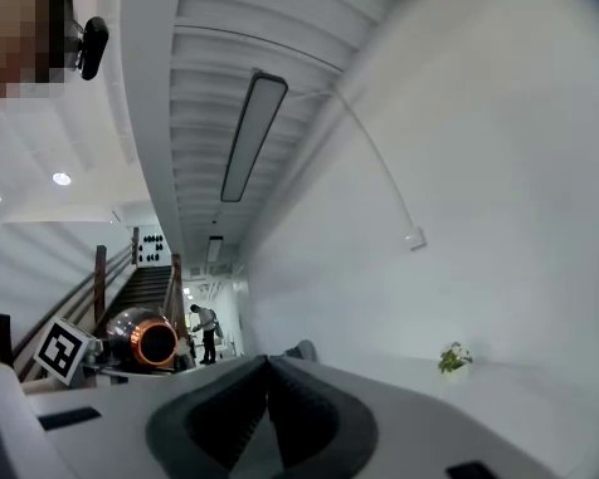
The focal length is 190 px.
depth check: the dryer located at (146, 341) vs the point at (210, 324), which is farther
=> the point at (210, 324)
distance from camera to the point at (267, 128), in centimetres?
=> 110.5 cm
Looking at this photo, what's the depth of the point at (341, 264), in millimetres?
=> 1281 mm
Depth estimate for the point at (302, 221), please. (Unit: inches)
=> 66.9 in
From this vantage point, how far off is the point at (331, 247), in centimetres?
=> 136.6 cm
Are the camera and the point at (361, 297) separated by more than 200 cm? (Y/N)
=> N
